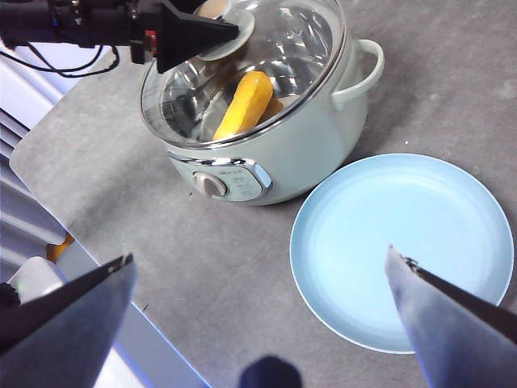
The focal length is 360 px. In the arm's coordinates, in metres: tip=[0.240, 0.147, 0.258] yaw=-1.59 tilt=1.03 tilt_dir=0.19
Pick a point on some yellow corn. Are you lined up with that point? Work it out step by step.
Yellow corn: pixel (254, 92)
Where the gripper would land if lowered vertically: (354, 377)
Gap right in the image ≈ -0.065 m
Gap up in the image ≈ 0.294 m
Image right, in the arm's axes = (cos(yaw), sin(yaw)) = (cos(-1.59), sin(-1.59)) = (-0.019, -1.000)
Image up, in the arm's axes = (-sin(yaw), cos(yaw)) = (1.000, -0.019)
Move = gap right × image right + gap up × image up = -0.065 × (-0.019, -1.000) + 0.294 × (1.000, -0.019) = (0.295, 0.059) m
New position = tip + move = (0.240, 0.147) + (0.295, 0.059) = (0.535, 0.206) m
Length of the move = √(0.295² + 0.059²) = 0.301 m
Lined up (within 0.02 m)? 0.301 ≥ 0.02, so no
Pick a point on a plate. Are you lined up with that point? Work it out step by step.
Plate: pixel (417, 204)
Where the gripper would land if lowered vertically: (354, 377)
Gap right in the image ≈ 0.088 m
Gap up in the image ≈ 0.156 m
Image right, in the arm's axes = (cos(yaw), sin(yaw)) = (cos(-1.59), sin(-1.59)) = (-0.019, -1.000)
Image up, in the arm's axes = (-sin(yaw), cos(yaw)) = (1.000, -0.019)
Move = gap right × image right + gap up × image up = 0.088 × (-0.019, -1.000) + 0.156 × (1.000, -0.019) = (0.154, -0.091) m
New position = tip + move = (0.240, 0.147) + (0.154, -0.091) = (0.394, 0.056) m
Length of the move = √(0.154² + (-0.091)²) = 0.179 m
Lined up (within 0.02 m)? 0.179 ≥ 0.02, so no
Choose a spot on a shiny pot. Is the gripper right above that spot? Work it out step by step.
Shiny pot: pixel (300, 44)
Where the gripper would land if lowered vertically: (354, 377)
Gap right in the image ≈ -0.002 m
Gap up in the image ≈ 0.343 m
Image right, in the arm's axes = (cos(yaw), sin(yaw)) = (cos(-1.59), sin(-1.59)) = (-0.019, -1.000)
Image up, in the arm's axes = (-sin(yaw), cos(yaw)) = (1.000, -0.019)
Move = gap right × image right + gap up × image up = -0.002 × (-0.019, -1.000) + 0.343 × (1.000, -0.019) = (0.343, -0.005) m
New position = tip + move = (0.240, 0.147) + (0.343, -0.005) = (0.583, 0.142) m
Length of the move = √(0.343² + (-0.005)²) = 0.343 m
Lined up (within 0.02 m)? 0.343 ≥ 0.02, so no
